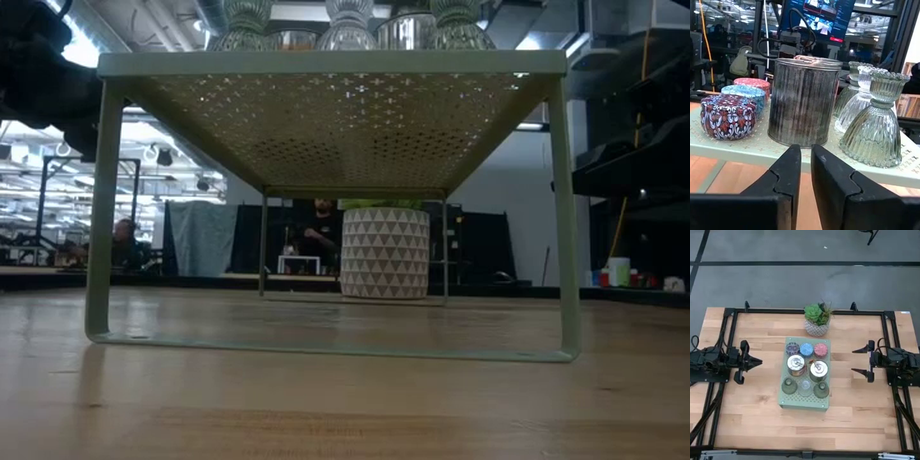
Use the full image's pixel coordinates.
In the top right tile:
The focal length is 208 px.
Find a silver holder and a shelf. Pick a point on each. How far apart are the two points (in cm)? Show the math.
Silver holder: pixel (804, 103), depth: about 20.9 cm
Shelf: pixel (752, 146), depth: about 21.5 cm
Difference in the image plane: about 6.9 cm
Depth difference = 21.5 - 20.9 = 0.6 cm
Straight-line distance = sqrt(difference in the image plane^2 + depth difference^2) = sqrt(6.9^2 + 0.6^2) = 6.9 cm
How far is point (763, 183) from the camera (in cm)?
6.4
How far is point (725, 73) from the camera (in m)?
3.246
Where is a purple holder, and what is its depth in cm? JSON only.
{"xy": [727, 116], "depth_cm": 20.7}
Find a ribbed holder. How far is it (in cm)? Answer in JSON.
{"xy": [874, 121], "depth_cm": 20.9}
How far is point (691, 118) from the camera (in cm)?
26.3
